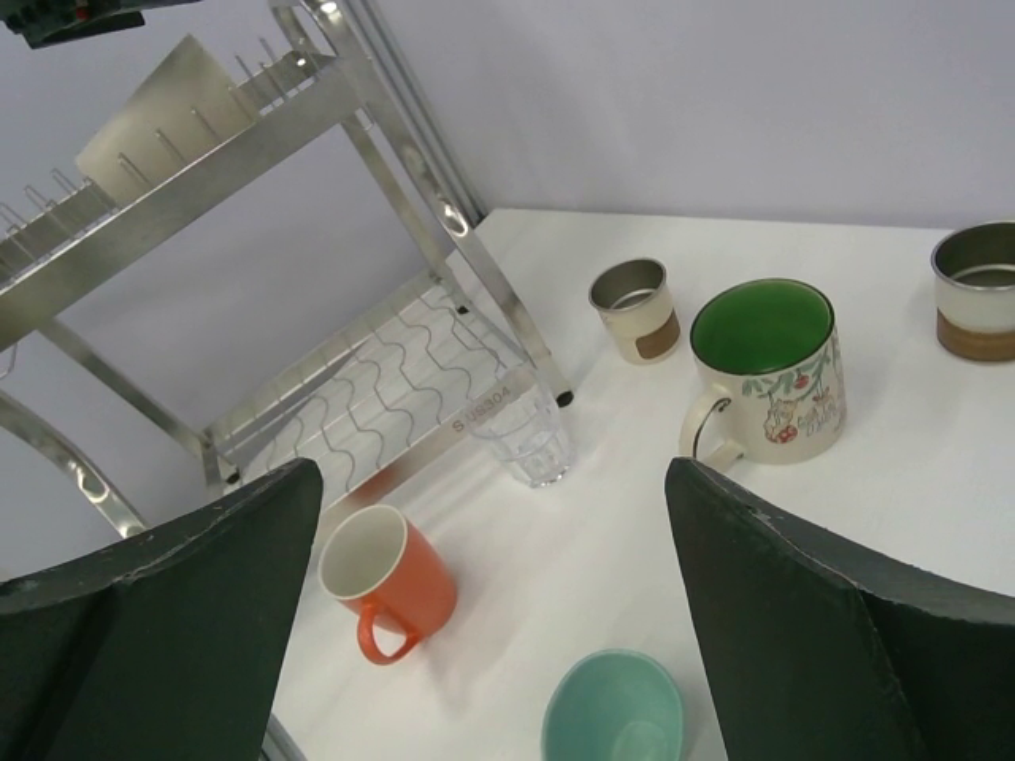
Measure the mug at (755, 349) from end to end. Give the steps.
Real size ≈ 14.3 cm
Edge pixels: (750, 282), (766, 462)
Size in pixels = √((766 - 750)² + (462 - 282)²) = 181 px
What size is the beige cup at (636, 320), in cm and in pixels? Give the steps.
Real size ≈ 10.4 cm
Edge pixels: (622, 264), (648, 363)
Size in pixels = √((648 - 622)² + (363 - 264)²) = 102 px
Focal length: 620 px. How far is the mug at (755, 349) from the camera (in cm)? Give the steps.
Depth = focal length × real size / size in pixels = 620 × 14.3 / 181 = 49.0 cm
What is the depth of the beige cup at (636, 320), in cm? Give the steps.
Depth = focal length × real size / size in pixels = 620 × 10.4 / 102 = 63.2 cm
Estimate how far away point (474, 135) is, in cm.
91.6
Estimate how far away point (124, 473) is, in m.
0.78
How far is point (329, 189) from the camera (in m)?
0.88
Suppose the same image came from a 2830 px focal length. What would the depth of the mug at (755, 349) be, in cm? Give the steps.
Depth = focal length × real size / size in pixels = 2830 × 14.3 / 181 = 223.6 cm
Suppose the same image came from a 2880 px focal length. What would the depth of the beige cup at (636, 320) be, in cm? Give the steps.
Depth = focal length × real size / size in pixels = 2880 × 10.4 / 102 = 293.6 cm
